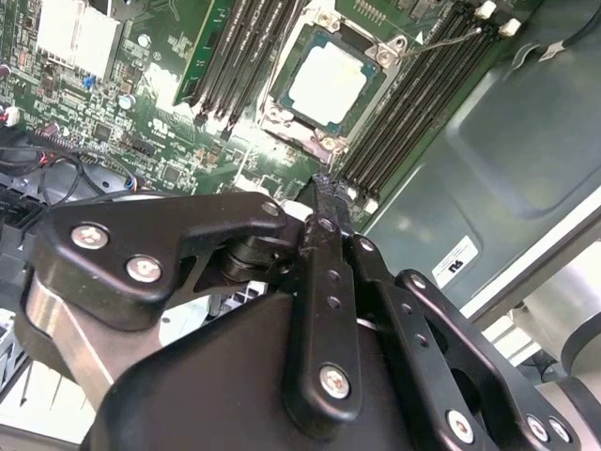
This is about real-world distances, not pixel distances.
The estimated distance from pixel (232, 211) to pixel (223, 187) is 0.208 meters.
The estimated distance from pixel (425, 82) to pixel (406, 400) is 0.235 meters.
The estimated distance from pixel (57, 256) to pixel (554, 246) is 0.170 meters.
